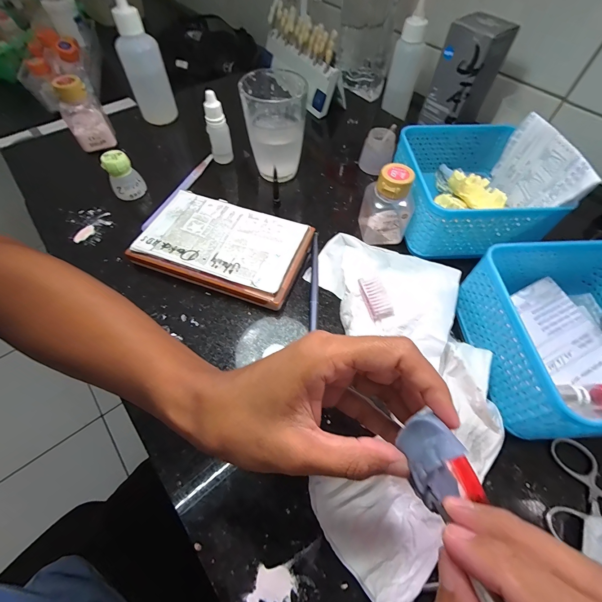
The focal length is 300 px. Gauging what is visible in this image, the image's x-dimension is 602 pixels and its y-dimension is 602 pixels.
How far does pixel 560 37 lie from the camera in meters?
0.500

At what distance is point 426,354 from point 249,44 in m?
0.795

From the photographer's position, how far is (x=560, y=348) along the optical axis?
23.9 cm

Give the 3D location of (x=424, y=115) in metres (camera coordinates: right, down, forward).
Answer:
(0.171, -0.258, 0.413)

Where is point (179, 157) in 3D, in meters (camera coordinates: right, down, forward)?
(-0.176, -0.207, 0.429)

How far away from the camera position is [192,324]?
25.8cm

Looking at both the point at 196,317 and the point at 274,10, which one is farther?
the point at 274,10

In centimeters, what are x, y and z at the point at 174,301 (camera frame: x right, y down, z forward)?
(-11.3, 0.0, 26.8)

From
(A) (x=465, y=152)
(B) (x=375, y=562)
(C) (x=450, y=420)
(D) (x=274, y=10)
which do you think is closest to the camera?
(C) (x=450, y=420)

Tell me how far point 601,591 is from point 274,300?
219 mm

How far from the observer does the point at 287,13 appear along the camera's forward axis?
1.417 feet

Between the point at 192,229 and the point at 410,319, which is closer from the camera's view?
the point at 410,319

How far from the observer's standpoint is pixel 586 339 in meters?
0.243

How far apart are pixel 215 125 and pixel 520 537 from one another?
0.409 metres

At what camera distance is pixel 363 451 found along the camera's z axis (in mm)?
146

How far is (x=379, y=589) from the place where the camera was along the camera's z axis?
0.541 feet

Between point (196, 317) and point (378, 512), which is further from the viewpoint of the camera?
point (196, 317)

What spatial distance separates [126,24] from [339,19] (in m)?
0.304

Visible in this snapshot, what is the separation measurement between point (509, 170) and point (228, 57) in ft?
2.173

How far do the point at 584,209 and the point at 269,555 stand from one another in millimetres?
509

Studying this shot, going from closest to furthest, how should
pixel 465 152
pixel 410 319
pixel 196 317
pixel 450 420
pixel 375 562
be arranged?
pixel 450 420
pixel 375 562
pixel 410 319
pixel 196 317
pixel 465 152

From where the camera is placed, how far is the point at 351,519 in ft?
0.605

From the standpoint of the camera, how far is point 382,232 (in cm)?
29.1
